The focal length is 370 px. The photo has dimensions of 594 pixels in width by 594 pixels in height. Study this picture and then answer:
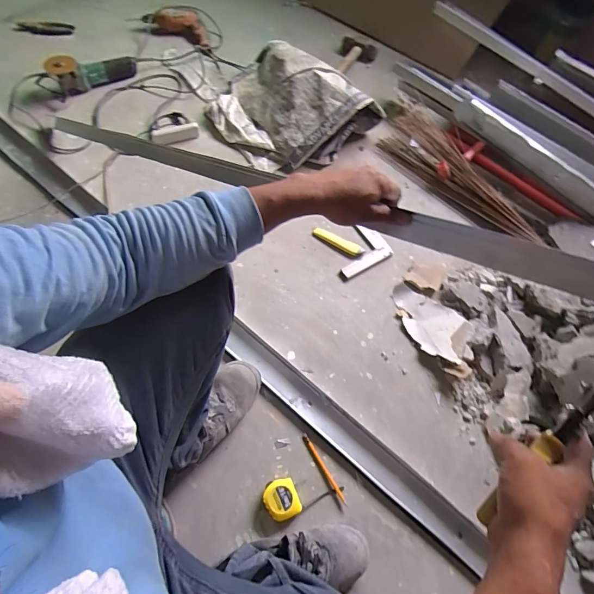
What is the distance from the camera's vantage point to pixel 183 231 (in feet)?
1.341

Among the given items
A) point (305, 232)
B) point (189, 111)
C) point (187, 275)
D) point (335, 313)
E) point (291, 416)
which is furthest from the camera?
point (189, 111)

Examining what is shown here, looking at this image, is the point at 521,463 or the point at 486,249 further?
the point at 486,249

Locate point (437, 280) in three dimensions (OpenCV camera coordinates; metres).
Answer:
(0.373, -0.044, 0.986)

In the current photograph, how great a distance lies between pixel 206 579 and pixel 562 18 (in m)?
1.931

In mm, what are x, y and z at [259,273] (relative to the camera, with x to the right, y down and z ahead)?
(-99, -61, 982)

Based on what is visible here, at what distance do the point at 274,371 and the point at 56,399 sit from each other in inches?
26.31

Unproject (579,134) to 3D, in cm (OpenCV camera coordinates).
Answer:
(86.4, -49.6, 113.5)

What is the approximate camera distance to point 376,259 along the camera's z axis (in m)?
1.018

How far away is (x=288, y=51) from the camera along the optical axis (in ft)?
3.928

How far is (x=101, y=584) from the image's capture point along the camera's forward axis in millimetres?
252

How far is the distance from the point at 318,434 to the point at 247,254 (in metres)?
0.488

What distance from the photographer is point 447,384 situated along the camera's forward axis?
873 millimetres

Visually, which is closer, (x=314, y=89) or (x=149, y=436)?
(x=149, y=436)

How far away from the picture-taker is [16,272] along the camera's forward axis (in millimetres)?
286

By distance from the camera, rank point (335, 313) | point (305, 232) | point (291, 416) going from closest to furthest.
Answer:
point (291, 416), point (335, 313), point (305, 232)

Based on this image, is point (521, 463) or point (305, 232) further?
point (305, 232)

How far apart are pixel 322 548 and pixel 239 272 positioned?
638 mm

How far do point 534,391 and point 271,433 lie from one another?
1.997 ft

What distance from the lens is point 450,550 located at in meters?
0.726

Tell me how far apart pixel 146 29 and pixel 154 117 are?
0.447 metres

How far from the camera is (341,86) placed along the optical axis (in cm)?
111.7

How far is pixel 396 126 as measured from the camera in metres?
1.196
